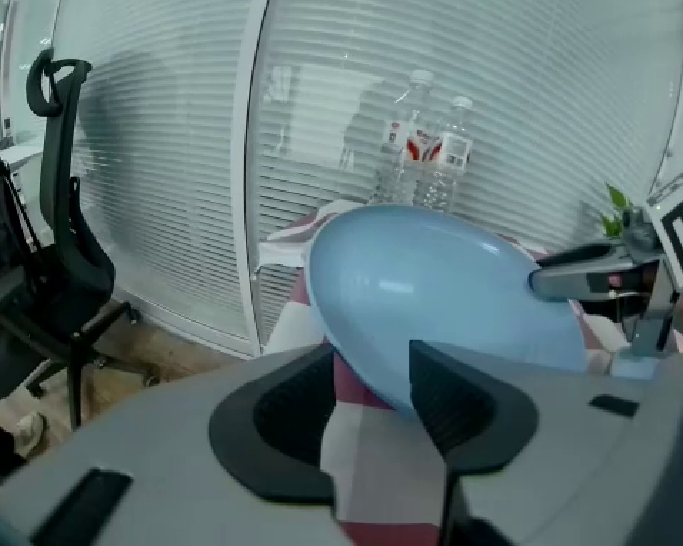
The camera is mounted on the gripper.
[request] Depth estimate for the spot at pixel (255,130), please. Measure in centimeters. Return JSON.
[reply] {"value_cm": 35.3}
[request] The spot at pixel (255,130) from the spot at pixel (293,388), distance (centimeters)? Return JSON.
[reply] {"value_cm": 44.5}
[request] At what distance from the camera does the spot at pixel (357,270) appear (centimeters)? Return JSON.
[reply] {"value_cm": 15.3}
[request] What's the distance from my viewpoint to the spot at pixel (486,172) (centimeters)? Return JSON.
[reply] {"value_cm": 33.5}
[request] Say how much deeper the spot at pixel (330,430) sits than the spot at pixel (293,388). Measure in centimeters. Return JSON.
[reply] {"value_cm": 3.8}
[request] Say the depth of the spot at pixel (239,203). Measure in centimeters. Return JSON.
[reply] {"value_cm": 43.9}
[request] How far is the spot at pixel (186,185) from me, looking through this camera (centimeters)? Return JSON.
[reply] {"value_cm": 44.7}
